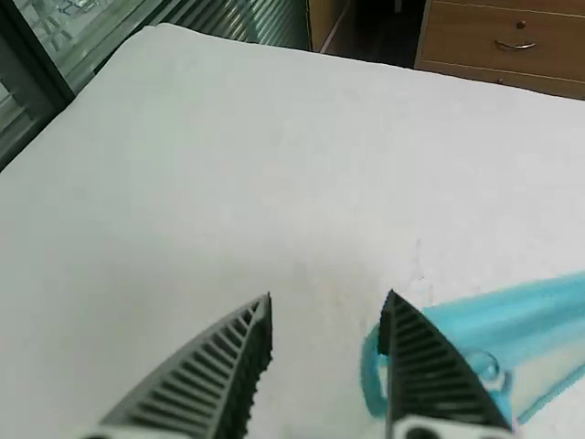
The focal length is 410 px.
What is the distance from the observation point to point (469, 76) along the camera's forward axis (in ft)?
4.110

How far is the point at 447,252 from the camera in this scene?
0.380 meters

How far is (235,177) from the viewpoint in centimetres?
44.3

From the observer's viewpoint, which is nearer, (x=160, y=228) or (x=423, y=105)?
(x=160, y=228)

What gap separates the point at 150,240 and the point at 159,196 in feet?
0.180

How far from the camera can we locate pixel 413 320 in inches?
4.37

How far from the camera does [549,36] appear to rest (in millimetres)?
1096

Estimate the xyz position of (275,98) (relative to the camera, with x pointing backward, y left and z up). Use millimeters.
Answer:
(-508, 23, 150)

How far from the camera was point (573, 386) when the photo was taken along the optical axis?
0.313 m

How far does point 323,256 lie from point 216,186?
141 mm

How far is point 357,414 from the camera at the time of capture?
31.0 cm

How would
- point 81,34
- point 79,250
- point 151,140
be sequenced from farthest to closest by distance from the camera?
1. point 81,34
2. point 151,140
3. point 79,250

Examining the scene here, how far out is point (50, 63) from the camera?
500 mm

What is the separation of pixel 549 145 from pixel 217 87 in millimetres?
390

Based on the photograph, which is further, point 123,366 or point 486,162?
point 486,162

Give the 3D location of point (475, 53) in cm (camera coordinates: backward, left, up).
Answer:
(-119.1, -52.3, 47.8)

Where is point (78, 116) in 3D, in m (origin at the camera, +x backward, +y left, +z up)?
(-0.511, 0.266, 0.127)

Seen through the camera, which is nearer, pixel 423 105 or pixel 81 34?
pixel 423 105

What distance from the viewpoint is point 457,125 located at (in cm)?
46.5

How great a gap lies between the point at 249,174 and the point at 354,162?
0.375ft

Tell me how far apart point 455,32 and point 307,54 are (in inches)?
31.72

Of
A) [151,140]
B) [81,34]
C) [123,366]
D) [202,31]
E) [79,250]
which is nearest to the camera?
[123,366]

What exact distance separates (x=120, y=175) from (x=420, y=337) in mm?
422
